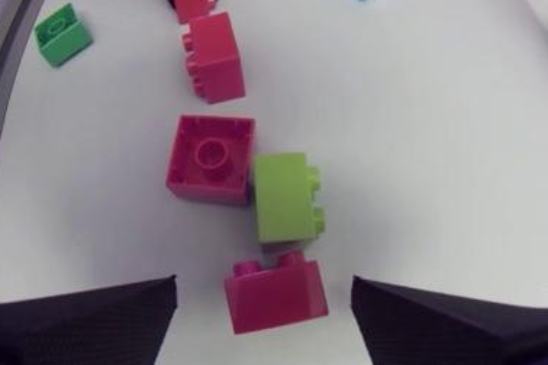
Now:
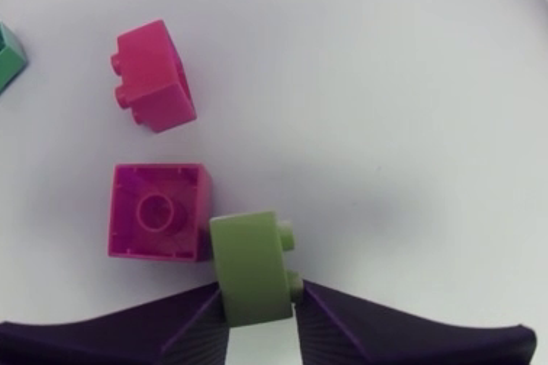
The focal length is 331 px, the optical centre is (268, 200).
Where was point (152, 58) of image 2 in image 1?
[220, 38]
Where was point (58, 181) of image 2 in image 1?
[115, 136]
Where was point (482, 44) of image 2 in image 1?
[480, 60]
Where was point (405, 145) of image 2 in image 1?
[414, 131]
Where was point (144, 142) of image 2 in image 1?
[199, 109]
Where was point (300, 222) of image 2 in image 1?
[327, 182]
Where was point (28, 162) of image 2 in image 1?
[86, 120]
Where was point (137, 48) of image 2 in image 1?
[207, 29]
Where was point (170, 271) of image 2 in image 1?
[211, 215]
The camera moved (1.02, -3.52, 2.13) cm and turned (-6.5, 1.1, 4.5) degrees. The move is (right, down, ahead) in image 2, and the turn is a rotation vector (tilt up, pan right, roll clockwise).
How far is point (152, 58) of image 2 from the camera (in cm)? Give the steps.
In image 1: (220, 38)
Lens distortion: too large to triangulate
Depth by eye: about 10.3 cm
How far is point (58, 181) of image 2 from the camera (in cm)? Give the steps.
In image 1: (115, 136)
Lens distortion: too large to triangulate
Depth by eye: about 12.8 cm
